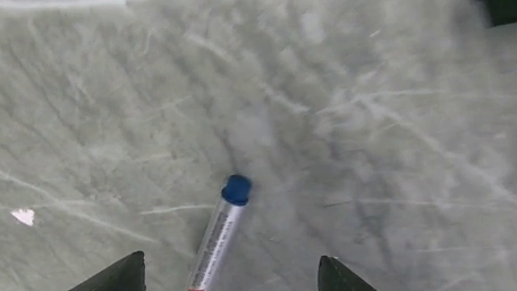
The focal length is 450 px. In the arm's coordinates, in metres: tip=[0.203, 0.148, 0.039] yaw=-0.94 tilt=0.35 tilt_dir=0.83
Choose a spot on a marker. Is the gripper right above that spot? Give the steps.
Marker: at (235, 193)
Going straight down, the gripper lands at: (236, 228)
Offset right in the picture ≈ 0.000 m
Offset up in the picture ≈ 0.014 m
Picture right, in the arm's axes = (cos(yaw), sin(yaw)) = (cos(-0.94), sin(-0.94)) = (0.590, -0.808)
Picture up, in the arm's axes = (-sin(yaw), cos(yaw)) = (0.808, 0.590)
Move = offset right × picture right + offset up × picture up = 0.000 × (0.590, -0.808) + 0.014 × (0.808, 0.590) = (0.011, 0.008) m
New position = tip + move = (0.203, 0.148) + (0.011, 0.008) = (0.214, 0.156) m
Distance to move = √(0.011² + 0.008²) = 0.014 m
Lined up (within 0.02 m)? 0.014 < 0.02, so yes
